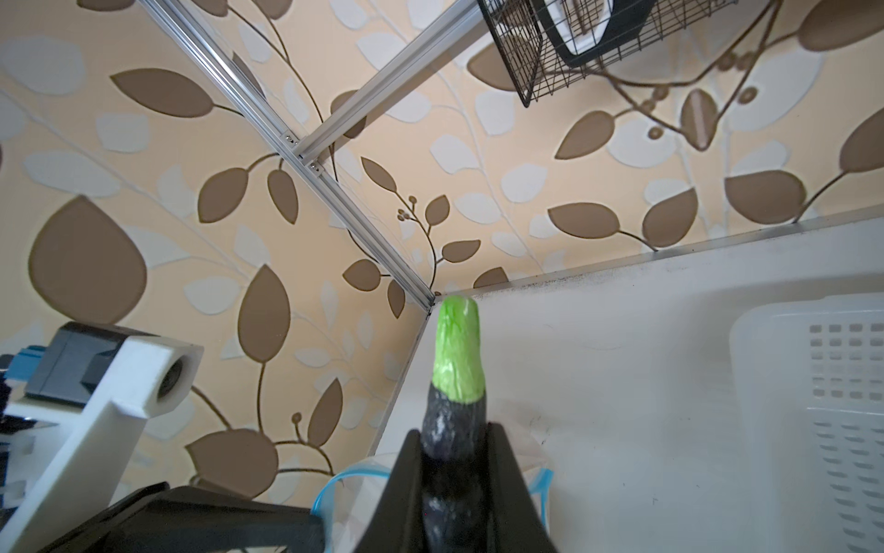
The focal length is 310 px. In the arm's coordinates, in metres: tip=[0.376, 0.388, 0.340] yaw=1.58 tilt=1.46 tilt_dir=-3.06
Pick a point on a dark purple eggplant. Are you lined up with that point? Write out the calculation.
Dark purple eggplant: at (454, 420)
Going straight down, the gripper lands at: (450, 446)
Error right in the image: about 0.012 m
Error up in the image: about -0.004 m
Image right, in the arm's axes = (cos(yaw), sin(yaw)) = (cos(1.58), sin(1.58)) = (-0.009, 1.000)
Image up, in the arm's axes = (-sin(yaw), cos(yaw)) = (-1.000, -0.009)
Move = error right * image right + error up * image up = 0.012 * (-0.009, 1.000) + (-0.004) * (-1.000, -0.009) = (0.004, 0.012) m
Goal = tip + move = (0.376, 0.388) + (0.004, 0.012) = (0.380, 0.400) m
Length of the move = sqrt(0.004^2 + 0.012^2) = 0.013 m
Lined up (within 0.02 m)? 0.013 < 0.02, so yes
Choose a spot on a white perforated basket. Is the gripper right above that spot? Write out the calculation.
White perforated basket: at (813, 383)
Going straight down, the gripper lands at: (450, 446)
Error right in the image: about 0.189 m
Error up in the image: about 0.117 m
Image right, in the arm's axes = (cos(yaw), sin(yaw)) = (cos(1.58), sin(1.58)) = (-0.009, 1.000)
Image up, in the arm's axes = (-sin(yaw), cos(yaw)) = (-1.000, -0.009)
Move = error right * image right + error up * image up = 0.189 * (-0.009, 1.000) + 0.117 * (-1.000, -0.009) = (-0.119, 0.188) m
Goal = tip + move = (0.376, 0.388) + (-0.119, 0.188) = (0.257, 0.576) m
Length of the move = sqrt((-0.119)^2 + 0.188^2) = 0.222 m
Lined up (within 0.02 m)? 0.222 >= 0.02, so no
